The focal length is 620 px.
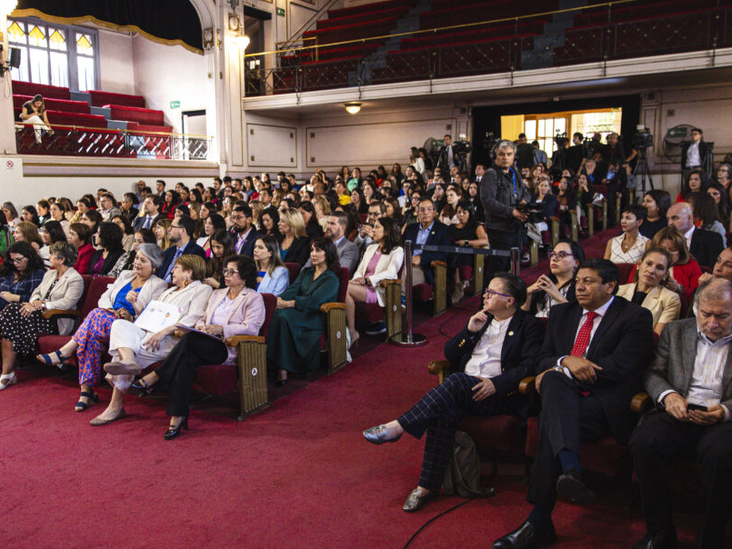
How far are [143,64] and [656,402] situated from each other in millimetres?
14929

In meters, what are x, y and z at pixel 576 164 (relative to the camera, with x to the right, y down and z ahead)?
(3.36, -1.76, 10.34)

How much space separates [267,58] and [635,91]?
23.5 feet

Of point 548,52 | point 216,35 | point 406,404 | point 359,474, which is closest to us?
point 359,474

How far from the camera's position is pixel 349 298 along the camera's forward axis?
4882 millimetres

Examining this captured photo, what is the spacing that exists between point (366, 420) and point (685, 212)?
2463 mm

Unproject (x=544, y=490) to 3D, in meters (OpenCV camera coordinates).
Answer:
(0.67, 0.82, 2.40)

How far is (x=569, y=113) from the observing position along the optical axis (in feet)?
40.2

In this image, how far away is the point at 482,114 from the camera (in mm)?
12294

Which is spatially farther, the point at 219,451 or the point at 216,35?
the point at 216,35

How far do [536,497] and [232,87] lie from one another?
1149 cm

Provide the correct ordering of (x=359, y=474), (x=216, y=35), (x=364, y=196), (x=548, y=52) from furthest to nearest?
(x=216, y=35) > (x=548, y=52) > (x=364, y=196) > (x=359, y=474)

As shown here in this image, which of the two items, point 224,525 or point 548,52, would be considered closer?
point 224,525

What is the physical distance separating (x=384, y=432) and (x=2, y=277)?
3.71 meters

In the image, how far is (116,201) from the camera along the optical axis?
9.77m

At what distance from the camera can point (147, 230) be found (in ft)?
17.4

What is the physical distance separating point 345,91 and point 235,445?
9312mm

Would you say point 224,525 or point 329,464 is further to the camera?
point 329,464

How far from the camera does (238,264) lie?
3.79m

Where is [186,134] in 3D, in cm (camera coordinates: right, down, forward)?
(-367, -285, 1256)

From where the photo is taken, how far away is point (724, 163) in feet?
26.8

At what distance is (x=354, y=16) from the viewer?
46.0 feet

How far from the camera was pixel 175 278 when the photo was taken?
13.1 feet
